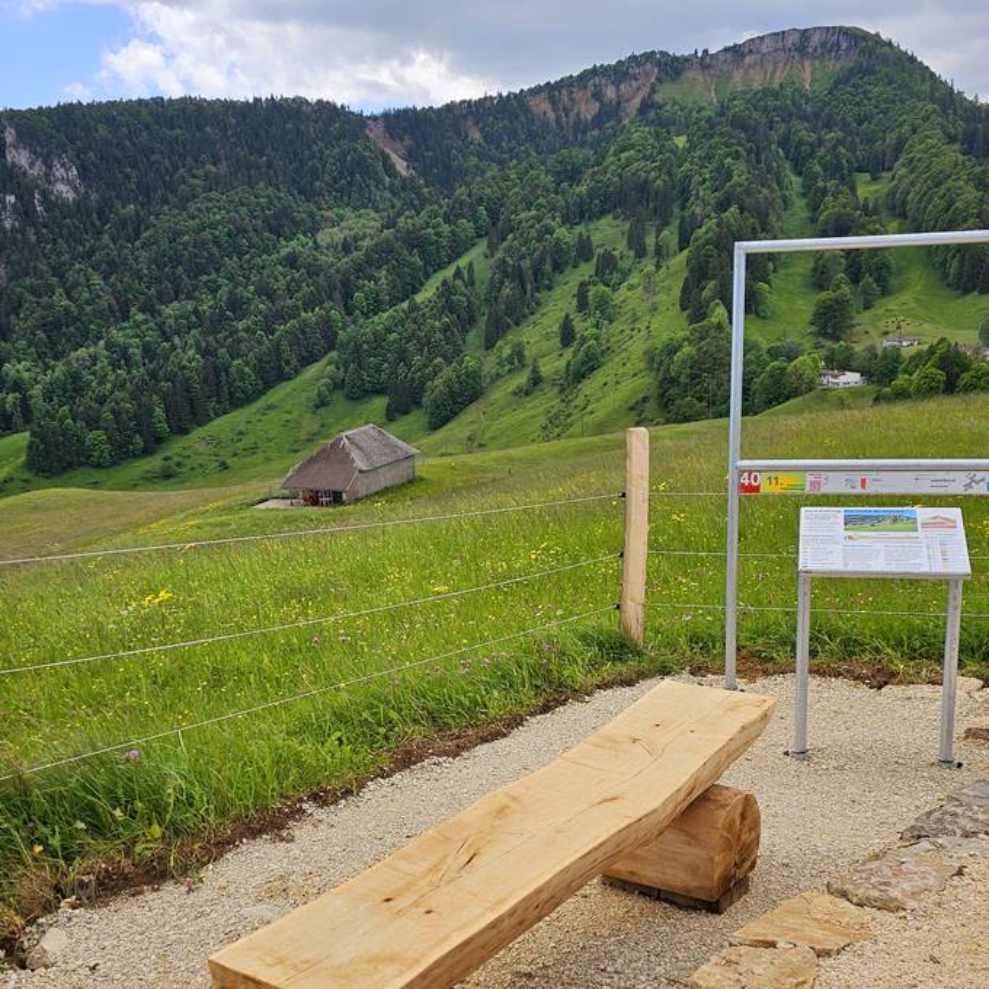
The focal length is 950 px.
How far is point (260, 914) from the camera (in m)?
4.387
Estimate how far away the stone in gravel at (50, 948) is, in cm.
413.5
